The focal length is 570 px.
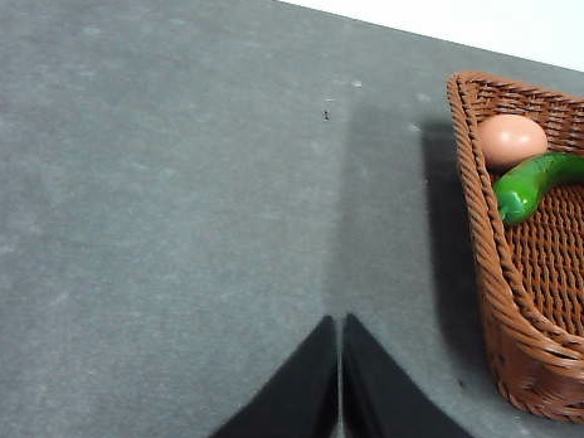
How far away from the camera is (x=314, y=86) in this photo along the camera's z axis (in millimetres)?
510

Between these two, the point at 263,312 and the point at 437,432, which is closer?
the point at 437,432

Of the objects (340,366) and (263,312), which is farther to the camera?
(263,312)

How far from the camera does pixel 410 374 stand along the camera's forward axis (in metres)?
0.27

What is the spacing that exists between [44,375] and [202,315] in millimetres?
69

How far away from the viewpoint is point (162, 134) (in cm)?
39.9

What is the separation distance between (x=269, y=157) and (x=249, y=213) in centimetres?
6.7

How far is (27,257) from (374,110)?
1.009 feet

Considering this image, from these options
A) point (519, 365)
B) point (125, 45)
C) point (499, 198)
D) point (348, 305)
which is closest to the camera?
point (519, 365)

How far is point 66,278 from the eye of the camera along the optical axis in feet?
0.92

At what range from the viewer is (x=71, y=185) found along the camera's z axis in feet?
1.11

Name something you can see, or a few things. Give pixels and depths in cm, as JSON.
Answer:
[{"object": "green pepper", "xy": [539, 180], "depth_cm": 36.3}, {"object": "basket", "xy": [533, 331], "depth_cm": 21.4}]

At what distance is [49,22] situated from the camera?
1.667 ft

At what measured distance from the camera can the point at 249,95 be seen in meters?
0.47

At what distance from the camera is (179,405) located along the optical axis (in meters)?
0.24

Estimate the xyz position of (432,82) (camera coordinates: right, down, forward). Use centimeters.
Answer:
(14.4, -14.1, 57.4)

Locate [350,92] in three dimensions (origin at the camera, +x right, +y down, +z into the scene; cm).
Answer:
(5.3, -11.6, 51.6)

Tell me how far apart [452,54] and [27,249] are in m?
0.53
